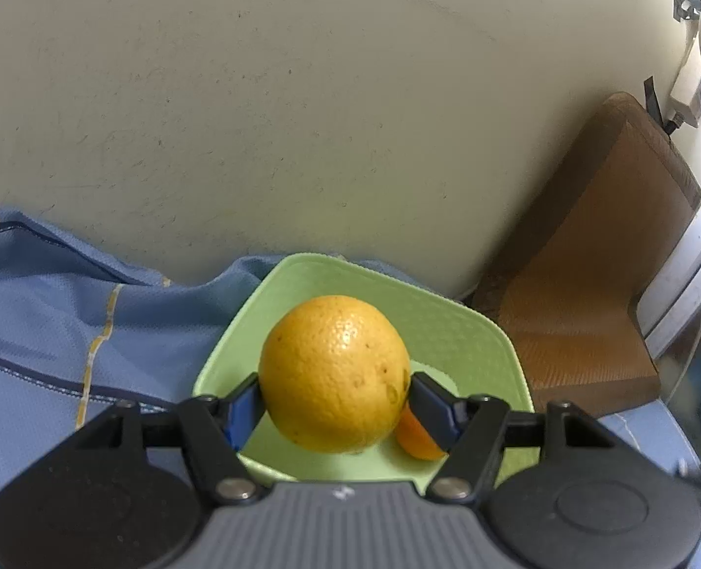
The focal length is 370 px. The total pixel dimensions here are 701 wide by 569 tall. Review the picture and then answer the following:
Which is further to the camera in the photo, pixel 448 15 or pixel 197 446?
pixel 448 15

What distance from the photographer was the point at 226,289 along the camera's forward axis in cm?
21.3

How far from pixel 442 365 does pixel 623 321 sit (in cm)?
35.8

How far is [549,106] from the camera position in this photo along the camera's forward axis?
219 mm

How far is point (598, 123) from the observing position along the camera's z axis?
8.44 inches

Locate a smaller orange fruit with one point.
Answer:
[416, 436]

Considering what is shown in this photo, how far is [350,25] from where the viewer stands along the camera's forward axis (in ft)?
0.530

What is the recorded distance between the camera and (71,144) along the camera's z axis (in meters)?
0.155

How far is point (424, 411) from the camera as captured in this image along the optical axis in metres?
0.116

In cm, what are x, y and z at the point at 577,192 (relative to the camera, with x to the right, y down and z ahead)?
(18.6, -7.6, 25.1)

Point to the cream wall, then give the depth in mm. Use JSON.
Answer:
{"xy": [285, 129], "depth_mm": 195}

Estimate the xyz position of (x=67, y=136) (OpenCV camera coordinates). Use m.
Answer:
(-0.163, -0.088, 0.151)

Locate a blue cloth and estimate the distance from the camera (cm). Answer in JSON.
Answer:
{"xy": [40, 325], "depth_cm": 15.5}

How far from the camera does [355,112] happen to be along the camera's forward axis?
7.78 inches

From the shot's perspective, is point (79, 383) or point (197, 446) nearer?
point (197, 446)

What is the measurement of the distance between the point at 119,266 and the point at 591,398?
409 mm

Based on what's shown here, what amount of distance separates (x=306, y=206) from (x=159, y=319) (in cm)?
11.6

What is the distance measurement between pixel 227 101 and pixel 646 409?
0.517m

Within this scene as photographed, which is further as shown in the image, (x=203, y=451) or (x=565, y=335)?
(x=565, y=335)

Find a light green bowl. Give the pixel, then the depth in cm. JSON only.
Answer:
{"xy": [462, 321], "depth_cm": 25.3}

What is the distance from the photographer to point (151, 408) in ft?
0.495
